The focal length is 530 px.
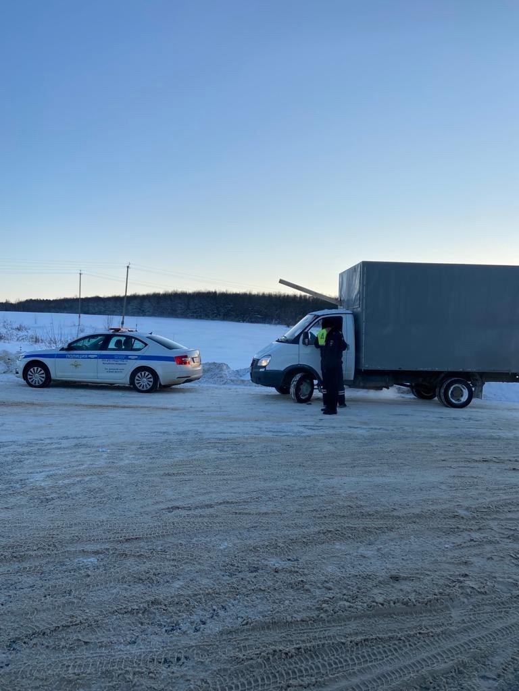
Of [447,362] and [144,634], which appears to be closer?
[144,634]

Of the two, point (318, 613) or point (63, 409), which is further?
point (63, 409)

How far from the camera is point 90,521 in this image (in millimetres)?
4441

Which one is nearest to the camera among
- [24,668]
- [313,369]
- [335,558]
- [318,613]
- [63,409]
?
[24,668]

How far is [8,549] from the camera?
3.85m

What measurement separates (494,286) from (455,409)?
9.50 ft

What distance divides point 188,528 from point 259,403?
750 centimetres

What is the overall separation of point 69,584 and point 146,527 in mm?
1007

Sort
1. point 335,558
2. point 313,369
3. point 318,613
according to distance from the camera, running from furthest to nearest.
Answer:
point 313,369
point 335,558
point 318,613

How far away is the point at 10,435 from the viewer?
7746 mm

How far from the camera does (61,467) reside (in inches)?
240

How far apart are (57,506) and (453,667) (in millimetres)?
3504

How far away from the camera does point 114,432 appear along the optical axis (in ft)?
26.6

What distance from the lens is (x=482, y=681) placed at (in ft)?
8.63

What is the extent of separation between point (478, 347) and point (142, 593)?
1040 cm

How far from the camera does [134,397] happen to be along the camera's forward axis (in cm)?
1277

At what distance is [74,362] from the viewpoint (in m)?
14.0

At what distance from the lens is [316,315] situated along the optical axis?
12.6 m

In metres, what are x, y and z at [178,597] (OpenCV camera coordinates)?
(-0.50, 1.55, 3.26)

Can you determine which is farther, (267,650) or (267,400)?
(267,400)

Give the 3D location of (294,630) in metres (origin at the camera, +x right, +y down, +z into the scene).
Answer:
(0.20, 1.59, 2.96)

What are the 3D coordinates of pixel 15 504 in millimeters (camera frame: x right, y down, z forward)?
(-2205, 1436, 4801)

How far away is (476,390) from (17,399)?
10.4 m
